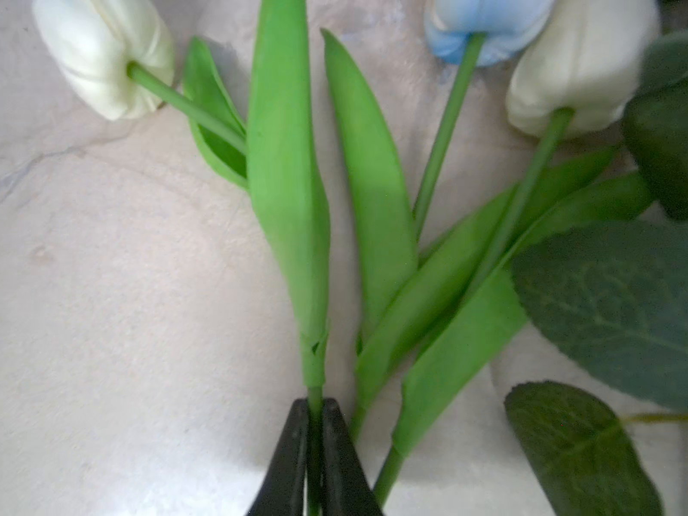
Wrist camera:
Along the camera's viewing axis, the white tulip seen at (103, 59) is 0.074 m out.
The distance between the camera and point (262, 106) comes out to 0.078 m.
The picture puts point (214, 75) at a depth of 0.098 m.
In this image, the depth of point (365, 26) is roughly 0.111 m.
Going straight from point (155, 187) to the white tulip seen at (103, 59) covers 0.039 m.
